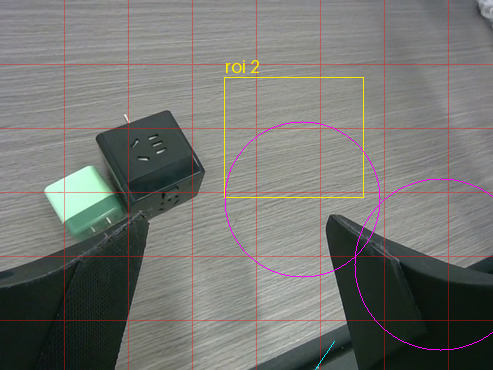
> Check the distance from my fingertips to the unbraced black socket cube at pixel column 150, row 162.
0.100m.
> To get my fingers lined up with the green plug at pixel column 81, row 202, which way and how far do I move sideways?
Left by 0.120m.
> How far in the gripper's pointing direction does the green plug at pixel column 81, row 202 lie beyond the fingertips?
0.053m.
